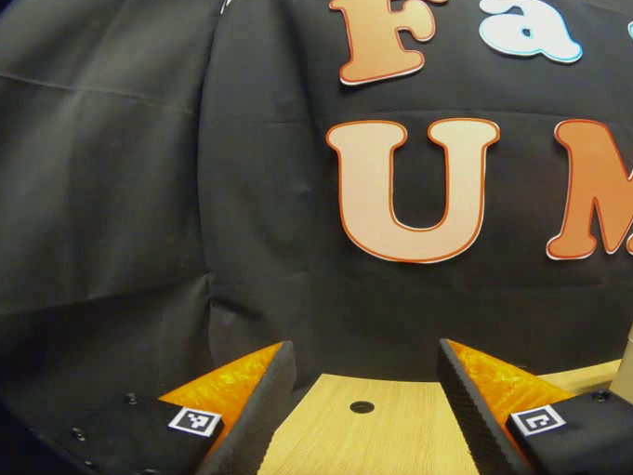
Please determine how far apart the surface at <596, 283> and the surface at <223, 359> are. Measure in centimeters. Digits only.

79.7

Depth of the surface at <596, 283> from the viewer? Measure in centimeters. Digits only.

41.1

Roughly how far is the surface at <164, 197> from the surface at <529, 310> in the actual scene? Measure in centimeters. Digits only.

73.6

